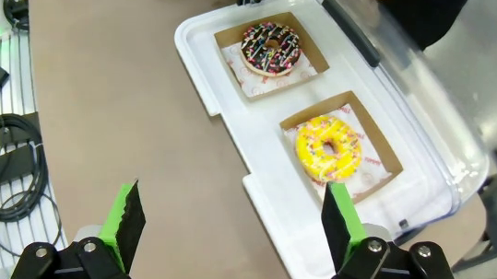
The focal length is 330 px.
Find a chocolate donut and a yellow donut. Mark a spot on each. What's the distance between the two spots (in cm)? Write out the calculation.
Chocolate donut: pixel (271, 50), depth ~ 50.5 cm
Yellow donut: pixel (324, 130), depth ~ 43.5 cm
Offset across the image ~ 13.2 cm
Depth offset = 50.5 - 43.5 = 7.0 cm
Straight-line distance = sqrt(offset across the image**2 + depth offset**2) = sqrt(13.2**2 + 7.0**2) = 14.9 cm
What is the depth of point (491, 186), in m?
0.958
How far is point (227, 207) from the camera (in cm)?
42.5
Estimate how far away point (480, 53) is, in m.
1.779
